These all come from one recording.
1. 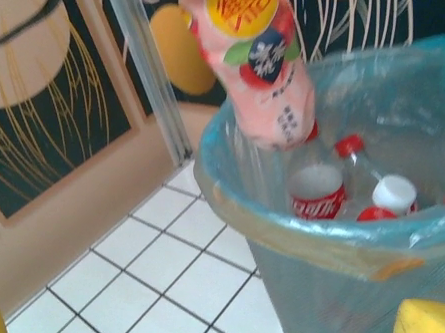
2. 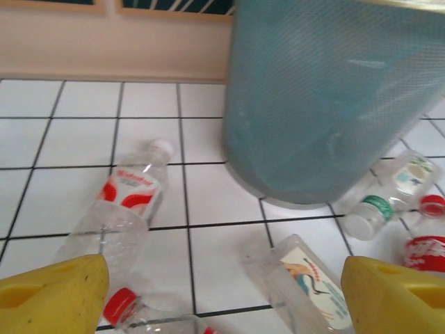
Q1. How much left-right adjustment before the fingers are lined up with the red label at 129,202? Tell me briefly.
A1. Approximately 0.096 m to the left.

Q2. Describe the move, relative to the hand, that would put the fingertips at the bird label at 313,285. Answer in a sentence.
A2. 0.082 m to the right, 0.136 m down and 0.109 m forward to get there.

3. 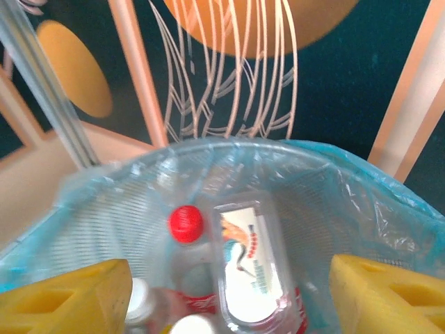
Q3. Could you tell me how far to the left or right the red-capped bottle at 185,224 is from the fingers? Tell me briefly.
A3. Probably 0.033 m to the left.

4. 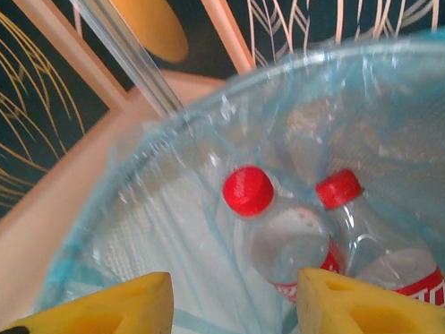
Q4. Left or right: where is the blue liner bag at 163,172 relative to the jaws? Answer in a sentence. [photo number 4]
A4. It's left for the blue liner bag at 163,172.

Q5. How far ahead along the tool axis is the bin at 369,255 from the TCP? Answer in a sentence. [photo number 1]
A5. The bin at 369,255 is 0.118 m ahead.

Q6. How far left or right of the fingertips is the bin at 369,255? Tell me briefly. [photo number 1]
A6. 0.103 m to the right or so.

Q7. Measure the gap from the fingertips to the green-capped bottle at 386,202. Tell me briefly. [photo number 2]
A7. Close to 0.320 m.

